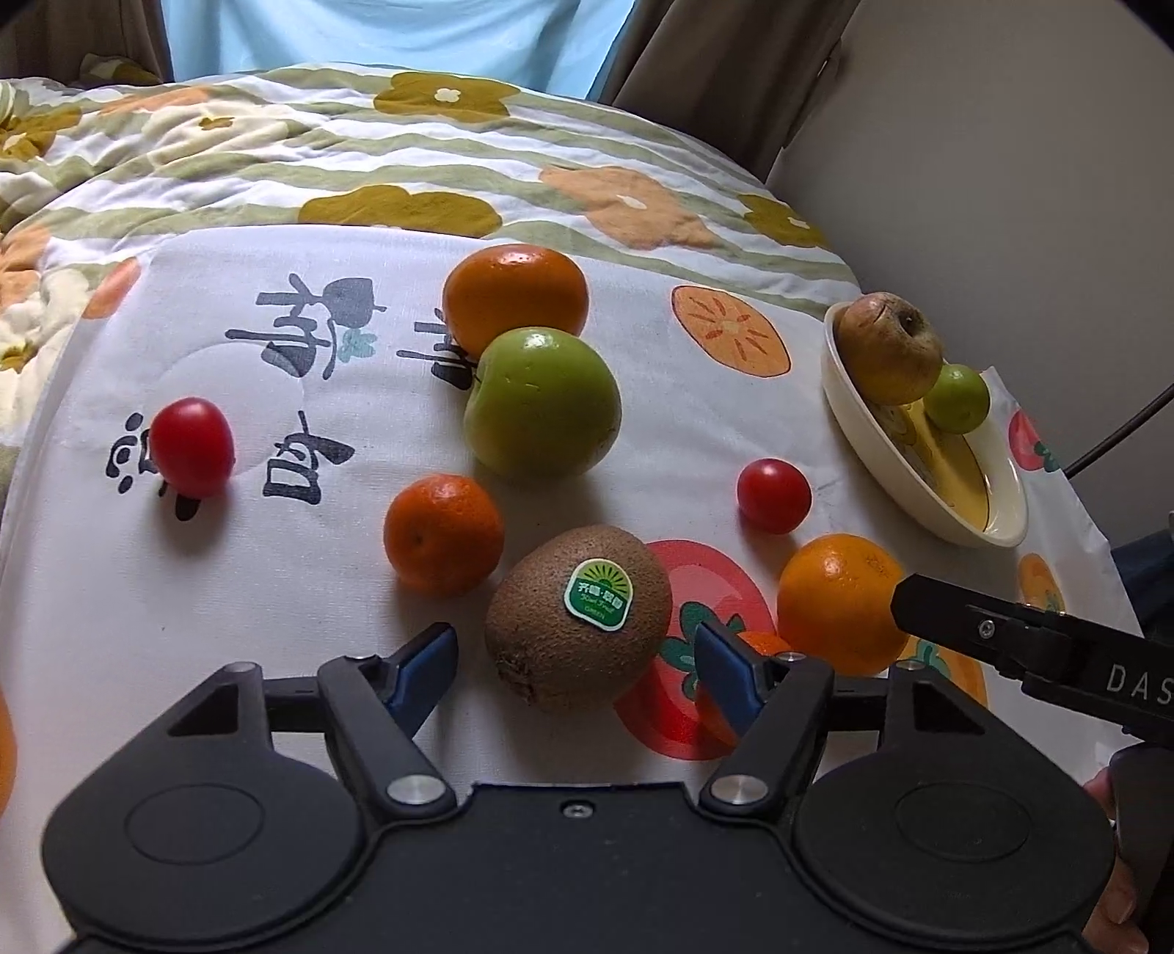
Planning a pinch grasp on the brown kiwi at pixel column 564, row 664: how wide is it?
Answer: 5.6 cm.
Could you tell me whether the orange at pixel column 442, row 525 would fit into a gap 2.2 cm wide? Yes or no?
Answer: No.
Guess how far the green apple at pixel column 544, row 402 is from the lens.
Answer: 17.5 cm.
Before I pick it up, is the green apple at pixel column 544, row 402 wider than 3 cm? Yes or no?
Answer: Yes.
